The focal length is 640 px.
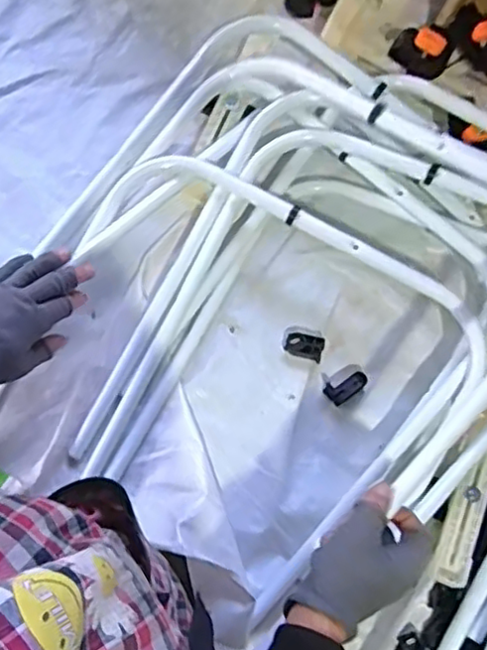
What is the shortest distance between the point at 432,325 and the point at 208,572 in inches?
14.44

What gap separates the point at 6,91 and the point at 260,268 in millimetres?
361

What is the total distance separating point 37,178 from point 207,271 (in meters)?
0.229

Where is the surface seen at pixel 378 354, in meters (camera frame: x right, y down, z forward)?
(0.144, 0.038, 0.725)

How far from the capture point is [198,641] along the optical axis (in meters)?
0.466

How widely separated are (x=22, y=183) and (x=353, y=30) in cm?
40.8

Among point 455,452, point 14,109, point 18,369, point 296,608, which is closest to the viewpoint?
point 296,608

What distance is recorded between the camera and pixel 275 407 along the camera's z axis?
68.6 cm

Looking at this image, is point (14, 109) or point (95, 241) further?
point (14, 109)

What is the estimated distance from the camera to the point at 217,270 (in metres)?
0.700

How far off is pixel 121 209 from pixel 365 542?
1.325ft

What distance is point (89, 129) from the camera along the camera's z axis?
76.7cm

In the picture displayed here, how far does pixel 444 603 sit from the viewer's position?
0.615 metres

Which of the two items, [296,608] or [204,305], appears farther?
[204,305]

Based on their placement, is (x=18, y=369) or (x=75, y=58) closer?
(x=18, y=369)

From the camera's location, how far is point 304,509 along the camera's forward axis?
0.648 meters

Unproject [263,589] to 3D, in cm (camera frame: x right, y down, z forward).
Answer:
(2.1, 26.9, 61.4)

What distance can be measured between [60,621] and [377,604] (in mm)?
339

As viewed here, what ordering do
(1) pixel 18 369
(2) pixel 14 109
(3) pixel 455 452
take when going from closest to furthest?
(1) pixel 18 369 → (3) pixel 455 452 → (2) pixel 14 109

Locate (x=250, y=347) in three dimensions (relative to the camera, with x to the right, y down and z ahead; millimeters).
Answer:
(5, 29, 706)

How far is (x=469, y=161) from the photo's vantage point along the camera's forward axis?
0.638 meters

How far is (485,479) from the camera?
2.127 feet

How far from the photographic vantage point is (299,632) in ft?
1.425
